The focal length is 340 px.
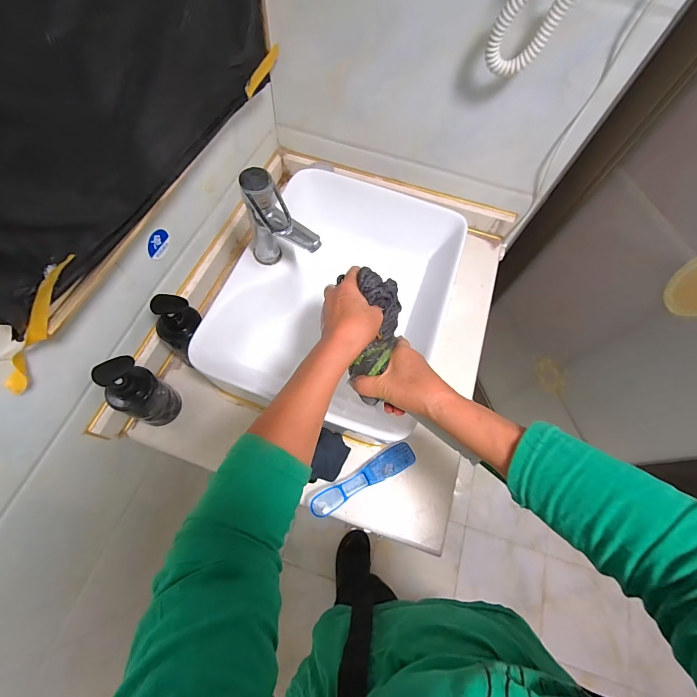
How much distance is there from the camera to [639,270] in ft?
2.26

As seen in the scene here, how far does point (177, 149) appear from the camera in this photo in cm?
46.9

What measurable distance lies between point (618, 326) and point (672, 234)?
0.732 ft

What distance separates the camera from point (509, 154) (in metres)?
0.66

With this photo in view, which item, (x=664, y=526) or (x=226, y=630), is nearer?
(x=226, y=630)

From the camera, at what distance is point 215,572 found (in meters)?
0.23

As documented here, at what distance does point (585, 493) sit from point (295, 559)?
1.10 m

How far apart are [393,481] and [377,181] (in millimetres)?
632

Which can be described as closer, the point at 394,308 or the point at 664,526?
the point at 664,526

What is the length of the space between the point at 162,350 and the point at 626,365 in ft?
3.21

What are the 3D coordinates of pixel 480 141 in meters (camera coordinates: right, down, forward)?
(0.250, -0.392, 0.652)

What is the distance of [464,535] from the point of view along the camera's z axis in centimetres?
123.5

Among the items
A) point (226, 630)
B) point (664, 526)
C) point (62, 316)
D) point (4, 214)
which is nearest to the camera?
point (226, 630)

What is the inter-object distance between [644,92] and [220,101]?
28.00 inches

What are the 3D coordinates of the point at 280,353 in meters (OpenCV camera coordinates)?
(-0.124, 0.008, 0.627)

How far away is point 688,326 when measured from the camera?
2.055 ft

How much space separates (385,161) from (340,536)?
1.12 meters

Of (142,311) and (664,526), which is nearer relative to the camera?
(664,526)

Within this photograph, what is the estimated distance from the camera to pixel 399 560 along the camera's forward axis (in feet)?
3.84

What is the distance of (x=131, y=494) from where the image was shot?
2.288 ft

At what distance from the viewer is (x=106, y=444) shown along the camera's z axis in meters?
0.58

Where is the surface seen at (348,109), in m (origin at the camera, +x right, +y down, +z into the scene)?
(0.000, -0.479, 0.691)

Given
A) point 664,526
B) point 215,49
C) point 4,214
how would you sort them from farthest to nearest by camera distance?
point 215,49
point 4,214
point 664,526
